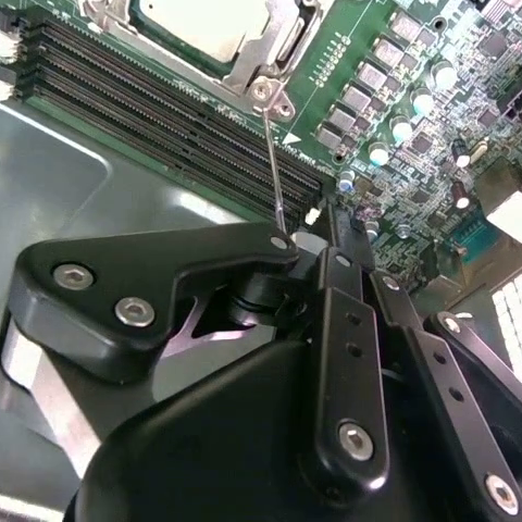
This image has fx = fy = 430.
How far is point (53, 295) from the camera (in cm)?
6.6
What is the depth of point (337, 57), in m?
0.168
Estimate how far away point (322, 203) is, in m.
0.196
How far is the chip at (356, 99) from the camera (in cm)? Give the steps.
True span ≈ 1.0 cm
Edges: (345, 92), (366, 106)
Apparent span = √((366 - 345)² + (106 - 92)²) = 25 px
Distance = focal length · true span / apparent span = 430 · 1.0 / 25 = 17.2 cm
